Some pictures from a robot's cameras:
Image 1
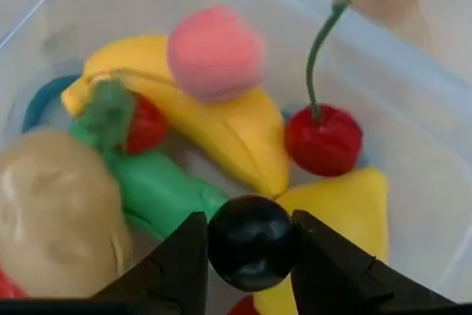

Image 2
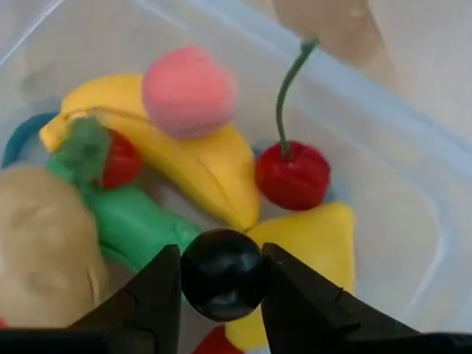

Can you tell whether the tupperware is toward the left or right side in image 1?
left

